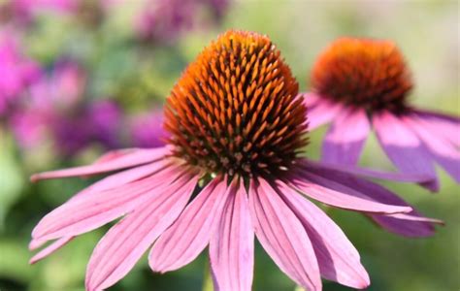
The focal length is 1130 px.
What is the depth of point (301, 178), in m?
0.253
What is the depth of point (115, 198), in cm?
24.4
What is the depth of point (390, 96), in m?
0.330
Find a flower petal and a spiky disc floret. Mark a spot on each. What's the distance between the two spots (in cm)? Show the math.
Flower petal: pixel (100, 208), depth ≈ 24.0 cm
Spiky disc floret: pixel (237, 109), depth ≈ 25.1 cm
Difference across the image ≈ 3.6 cm
Depth difference = 25.1 − 24.0 = 1.1 cm
Total distance = √(difference across the image² + depth difference²) = √(3.6² + 1.1²) = 3.8 cm
